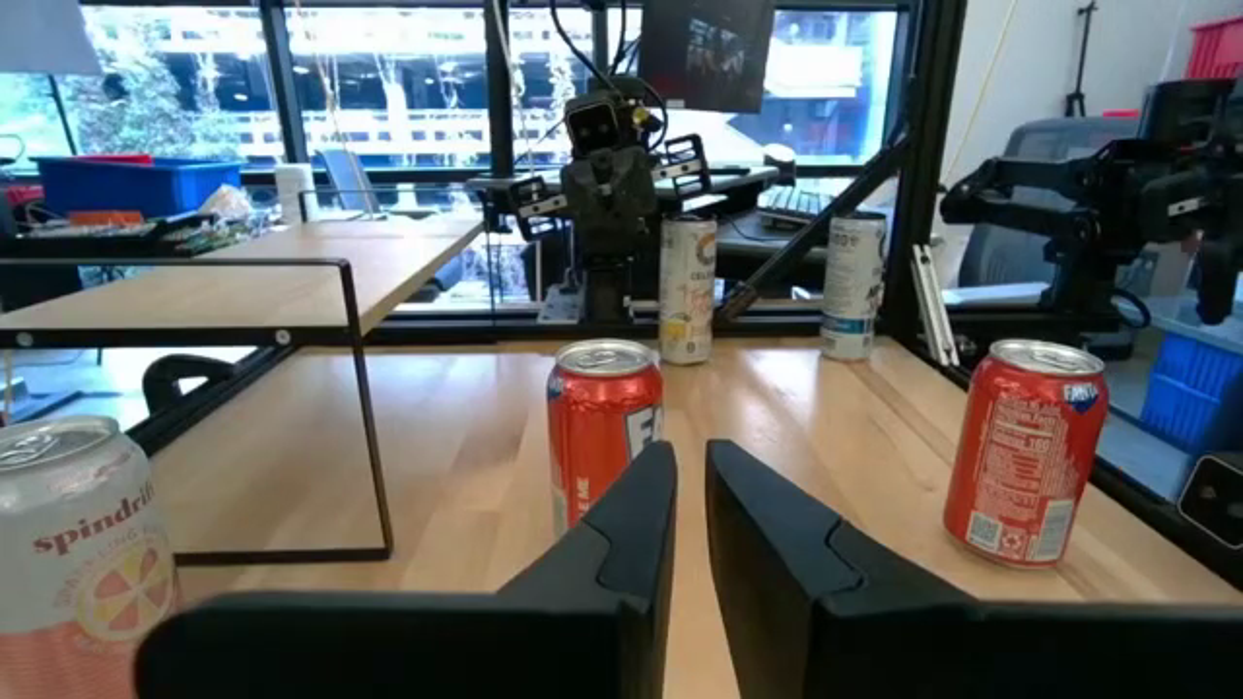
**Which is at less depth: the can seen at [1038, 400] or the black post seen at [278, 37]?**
The can

